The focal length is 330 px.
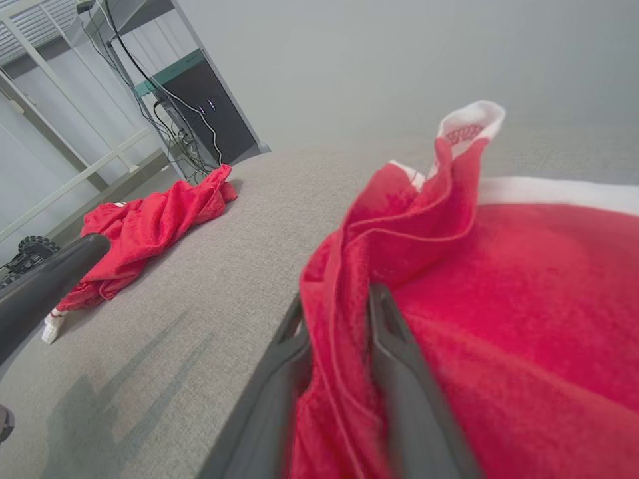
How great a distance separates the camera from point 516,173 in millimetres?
213

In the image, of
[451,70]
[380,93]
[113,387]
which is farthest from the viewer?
[380,93]

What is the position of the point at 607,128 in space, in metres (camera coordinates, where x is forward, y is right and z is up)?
(0.216, 0.198, 0.077)

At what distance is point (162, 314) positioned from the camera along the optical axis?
0.269 m

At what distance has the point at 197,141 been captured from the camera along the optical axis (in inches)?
62.19

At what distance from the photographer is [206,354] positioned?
0.675ft

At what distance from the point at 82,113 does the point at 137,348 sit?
7.961ft

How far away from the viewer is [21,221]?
1882 millimetres

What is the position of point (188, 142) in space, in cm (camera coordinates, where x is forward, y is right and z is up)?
(164.9, -63.2, 46.5)

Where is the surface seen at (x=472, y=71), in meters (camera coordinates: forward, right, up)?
(0.519, 0.240, 0.265)

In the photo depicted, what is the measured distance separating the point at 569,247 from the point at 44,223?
252.0 cm

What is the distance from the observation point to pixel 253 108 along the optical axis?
922 mm

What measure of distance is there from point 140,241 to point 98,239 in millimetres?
145

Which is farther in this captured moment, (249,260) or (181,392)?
(249,260)

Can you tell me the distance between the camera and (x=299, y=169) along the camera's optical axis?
0.397 m

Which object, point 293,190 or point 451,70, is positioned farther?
point 451,70

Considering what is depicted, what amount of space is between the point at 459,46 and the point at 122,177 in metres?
2.232

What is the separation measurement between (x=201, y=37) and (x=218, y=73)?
0.282 ft

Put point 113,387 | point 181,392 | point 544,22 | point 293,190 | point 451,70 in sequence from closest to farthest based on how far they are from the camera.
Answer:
point 181,392, point 113,387, point 293,190, point 544,22, point 451,70

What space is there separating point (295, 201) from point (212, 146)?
1408 mm

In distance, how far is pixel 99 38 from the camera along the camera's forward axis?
1339 mm

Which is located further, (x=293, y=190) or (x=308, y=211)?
(x=293, y=190)

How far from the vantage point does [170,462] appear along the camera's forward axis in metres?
0.161
